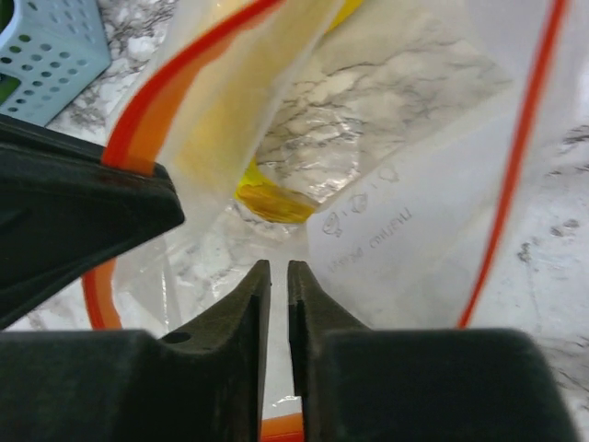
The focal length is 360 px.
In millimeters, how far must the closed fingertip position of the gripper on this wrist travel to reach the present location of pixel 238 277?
115

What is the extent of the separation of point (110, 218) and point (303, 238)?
0.15 metres

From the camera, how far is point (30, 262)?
8.6 centimetres

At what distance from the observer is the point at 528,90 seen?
183mm

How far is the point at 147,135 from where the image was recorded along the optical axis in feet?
0.29

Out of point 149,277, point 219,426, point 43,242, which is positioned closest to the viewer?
point 219,426

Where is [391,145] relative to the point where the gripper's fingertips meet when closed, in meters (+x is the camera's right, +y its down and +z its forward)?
(0.063, -0.064, 0.065)

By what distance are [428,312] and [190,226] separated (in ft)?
0.59

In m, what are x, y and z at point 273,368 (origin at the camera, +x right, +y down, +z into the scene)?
(-0.015, 0.097, 0.239)

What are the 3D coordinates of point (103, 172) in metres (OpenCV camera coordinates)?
(-0.046, -0.012, 0.086)

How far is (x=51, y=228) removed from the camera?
0.271 feet

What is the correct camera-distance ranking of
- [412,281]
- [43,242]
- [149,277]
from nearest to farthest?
1. [43,242]
2. [412,281]
3. [149,277]

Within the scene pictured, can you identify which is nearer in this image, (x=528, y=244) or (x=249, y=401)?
(x=249, y=401)

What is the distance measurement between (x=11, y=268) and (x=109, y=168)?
3.2 centimetres

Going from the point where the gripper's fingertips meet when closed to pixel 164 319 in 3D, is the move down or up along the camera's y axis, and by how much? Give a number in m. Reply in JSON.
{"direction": "down", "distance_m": 0.059}

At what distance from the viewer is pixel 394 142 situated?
8.39 inches

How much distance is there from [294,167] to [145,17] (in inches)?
8.54

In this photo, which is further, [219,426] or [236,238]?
[236,238]

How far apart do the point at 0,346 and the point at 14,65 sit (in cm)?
36.5

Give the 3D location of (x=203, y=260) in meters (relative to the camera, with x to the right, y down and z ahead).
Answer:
(-0.070, 0.028, 0.273)

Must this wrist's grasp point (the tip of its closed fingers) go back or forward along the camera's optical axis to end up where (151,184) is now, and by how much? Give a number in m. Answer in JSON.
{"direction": "back", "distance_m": 0.055}

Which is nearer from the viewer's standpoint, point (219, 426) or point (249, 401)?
point (219, 426)

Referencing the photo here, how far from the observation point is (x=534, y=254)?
0.18 meters

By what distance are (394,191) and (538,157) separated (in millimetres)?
73

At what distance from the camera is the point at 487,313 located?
184mm

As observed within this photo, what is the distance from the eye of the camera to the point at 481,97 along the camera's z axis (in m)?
0.19

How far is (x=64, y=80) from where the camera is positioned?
337 mm
